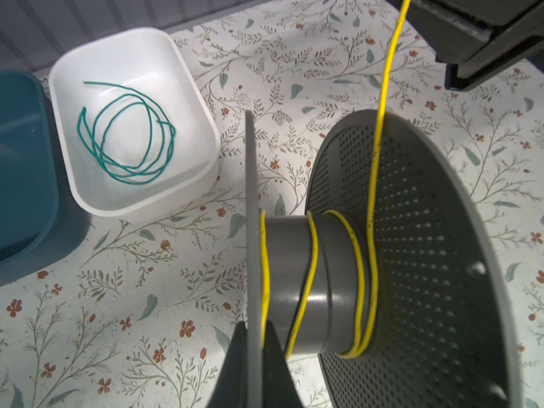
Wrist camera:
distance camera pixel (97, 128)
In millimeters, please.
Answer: 308 mm.
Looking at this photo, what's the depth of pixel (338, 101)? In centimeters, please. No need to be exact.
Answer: 37 cm.
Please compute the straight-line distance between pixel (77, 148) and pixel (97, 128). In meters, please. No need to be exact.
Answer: 0.08 m.
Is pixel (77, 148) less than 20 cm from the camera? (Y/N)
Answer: N.
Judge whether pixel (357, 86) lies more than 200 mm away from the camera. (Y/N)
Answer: Y.
